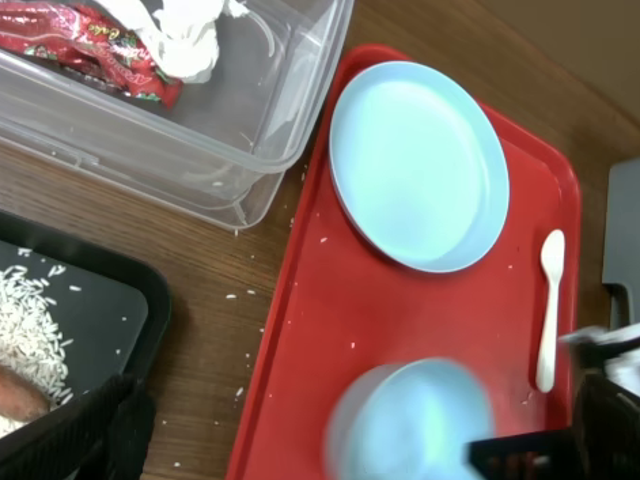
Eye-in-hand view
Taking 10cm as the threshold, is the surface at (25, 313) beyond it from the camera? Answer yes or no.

Yes.

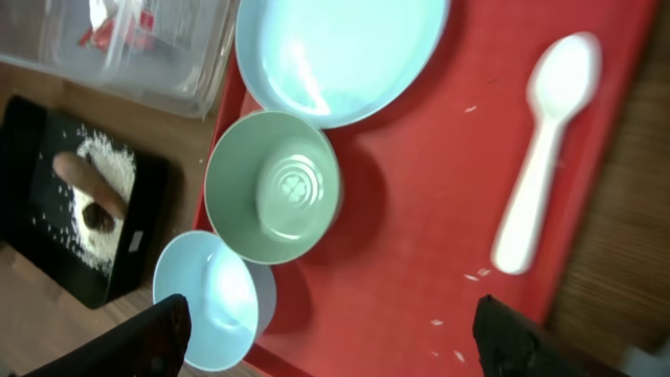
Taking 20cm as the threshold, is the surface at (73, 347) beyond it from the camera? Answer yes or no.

Yes.

